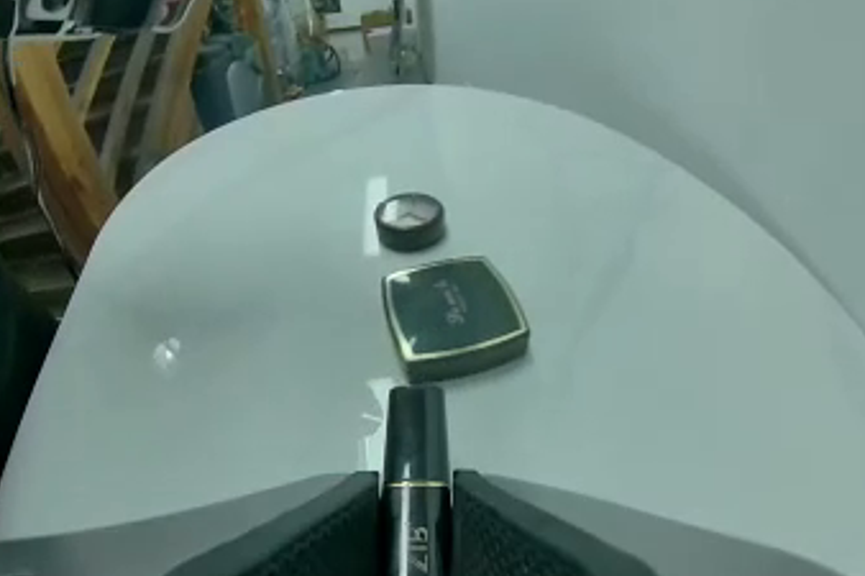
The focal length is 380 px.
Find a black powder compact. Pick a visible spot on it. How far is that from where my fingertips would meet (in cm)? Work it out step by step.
Where the fingertips would meet: at (385, 466), depth ≈ 10.7 cm
Black powder compact: at (454, 316), depth ≈ 18.9 cm
Forward = object depth − fingertip depth = 18.9 − 10.7 = 8.2 cm
Right of the fingertips ≈ 2.9 cm
Down from the fingertips ≈ -3.8 cm
Straight-line distance = √(forward² + right² + down²) = √(8.2² + 2.9² + (-3.8)²) = 9.5 cm
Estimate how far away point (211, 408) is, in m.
0.181
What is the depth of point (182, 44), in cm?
158.0
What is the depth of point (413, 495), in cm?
10.7
